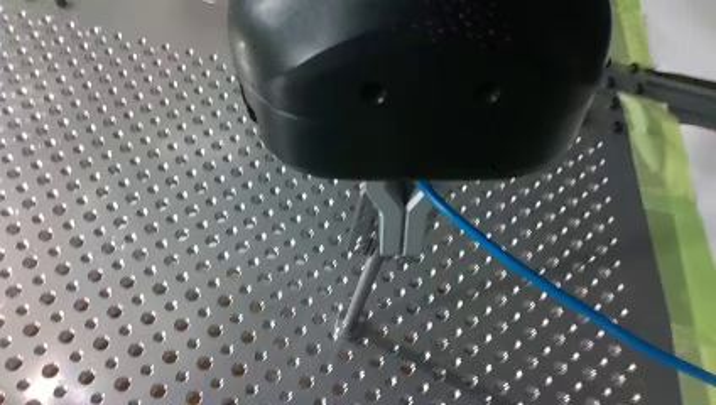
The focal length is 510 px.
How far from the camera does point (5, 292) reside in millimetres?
304

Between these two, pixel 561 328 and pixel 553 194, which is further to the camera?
pixel 553 194

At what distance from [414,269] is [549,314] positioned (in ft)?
0.321

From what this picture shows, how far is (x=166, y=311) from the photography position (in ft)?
1.029

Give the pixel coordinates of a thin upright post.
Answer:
(363, 292)

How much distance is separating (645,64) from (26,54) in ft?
1.855

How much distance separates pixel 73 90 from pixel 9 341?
0.644ft

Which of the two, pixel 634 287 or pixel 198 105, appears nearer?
pixel 634 287

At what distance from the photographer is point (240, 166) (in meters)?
0.379

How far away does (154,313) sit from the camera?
31.3cm

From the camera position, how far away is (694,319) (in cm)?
37.1

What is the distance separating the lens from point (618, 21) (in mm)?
558

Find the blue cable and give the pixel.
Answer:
[546, 286]

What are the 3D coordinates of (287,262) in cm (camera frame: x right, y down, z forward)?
(-5.1, 2.9, 34.4)

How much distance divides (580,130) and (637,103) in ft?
0.256

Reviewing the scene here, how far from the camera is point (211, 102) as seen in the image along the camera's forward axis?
408 millimetres

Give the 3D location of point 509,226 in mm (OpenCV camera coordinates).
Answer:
(110, 6, 388)

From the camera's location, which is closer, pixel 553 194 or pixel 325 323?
pixel 325 323

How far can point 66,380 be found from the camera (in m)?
0.285
